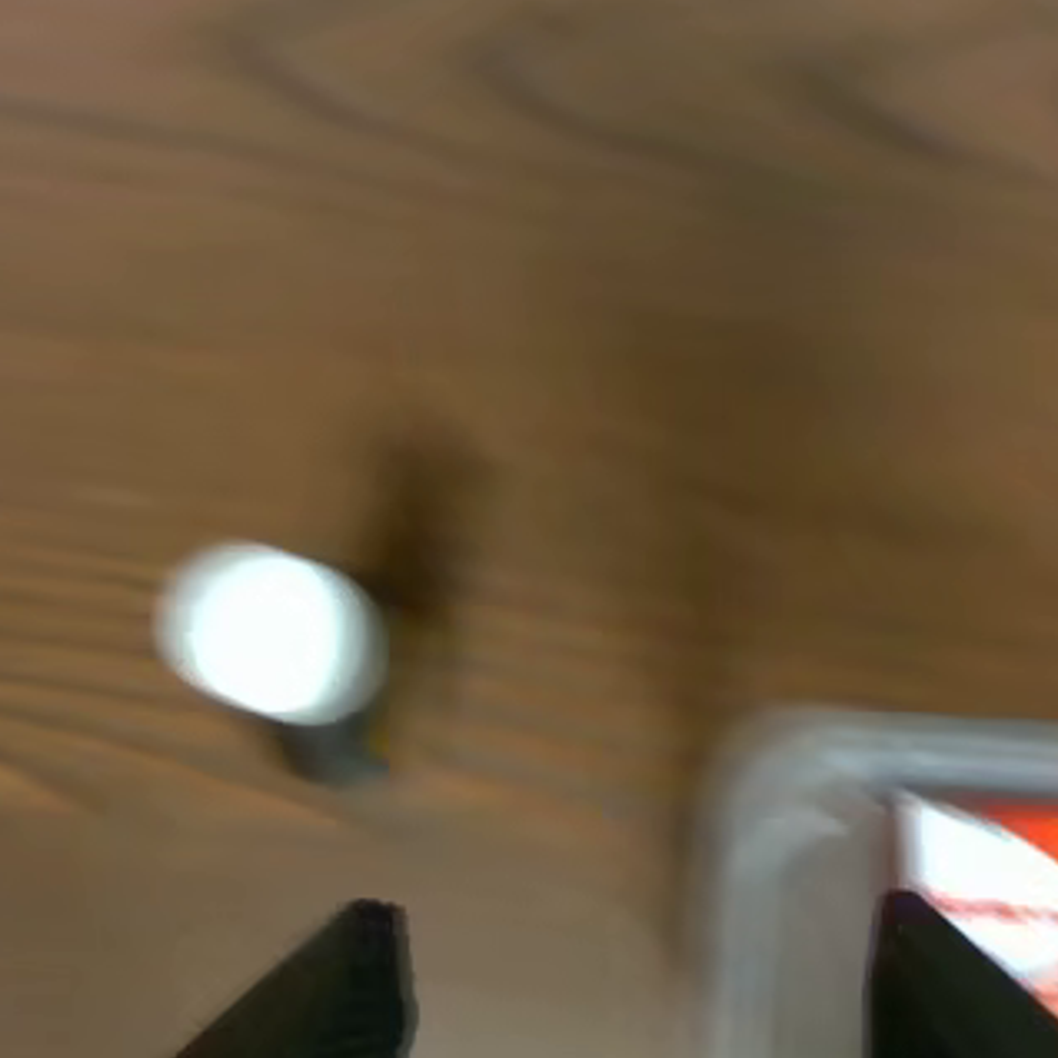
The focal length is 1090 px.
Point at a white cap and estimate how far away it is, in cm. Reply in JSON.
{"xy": [274, 643], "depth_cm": 19.7}
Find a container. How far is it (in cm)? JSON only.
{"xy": [820, 766], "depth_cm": 30.4}
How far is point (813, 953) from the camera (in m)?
0.293
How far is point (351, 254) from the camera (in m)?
0.339
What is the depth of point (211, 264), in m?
0.338
